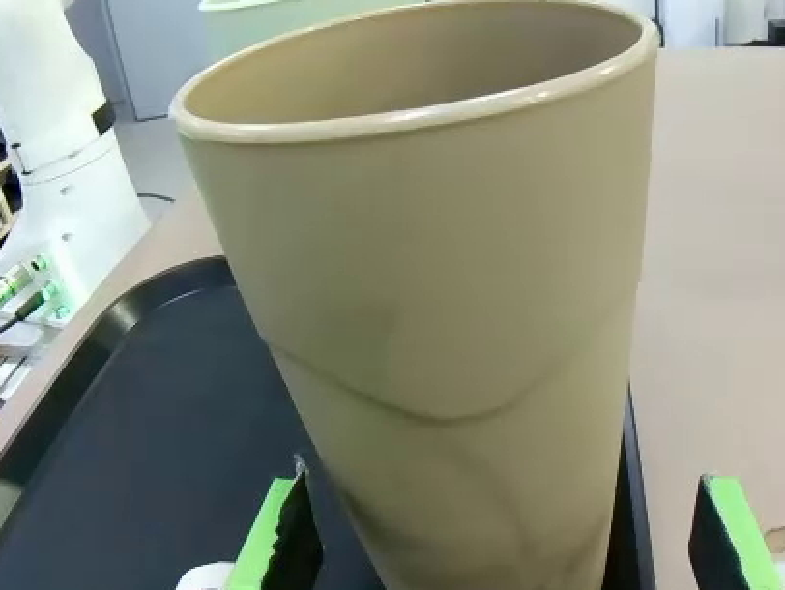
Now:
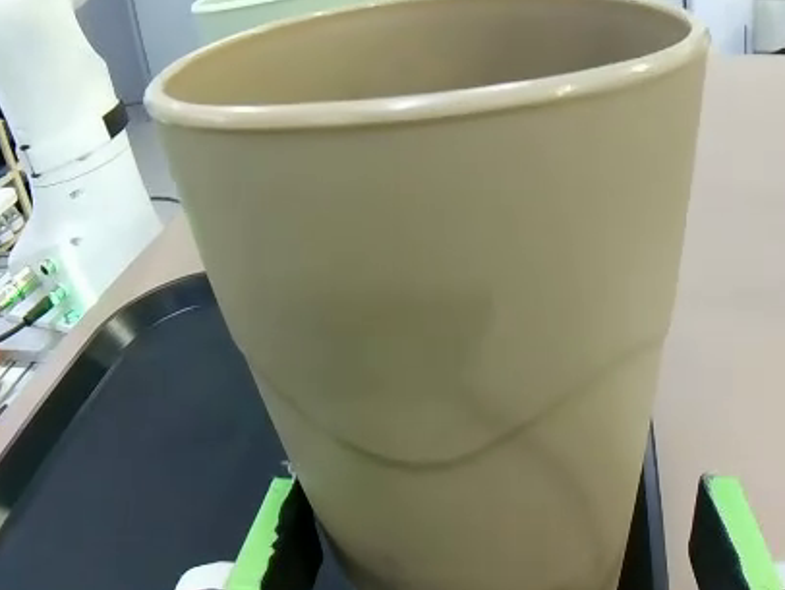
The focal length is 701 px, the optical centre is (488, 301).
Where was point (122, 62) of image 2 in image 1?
[103, 61]
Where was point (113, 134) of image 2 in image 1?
[101, 131]
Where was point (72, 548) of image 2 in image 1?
[87, 519]
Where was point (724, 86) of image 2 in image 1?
[694, 77]
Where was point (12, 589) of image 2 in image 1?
[30, 560]
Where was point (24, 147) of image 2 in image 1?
[14, 146]
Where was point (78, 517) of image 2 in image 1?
[91, 490]
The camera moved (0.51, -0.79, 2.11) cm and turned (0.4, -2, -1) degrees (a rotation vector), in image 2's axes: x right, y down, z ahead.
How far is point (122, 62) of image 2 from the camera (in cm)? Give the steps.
Match in image 1: (103, 61)
Lens distortion: too large to triangulate
Depth by eye ≈ 380.8 cm
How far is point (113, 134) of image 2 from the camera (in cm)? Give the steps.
Match in image 1: (101, 131)
Lens distortion: too large to triangulate
Depth by eye ≈ 56.7 cm
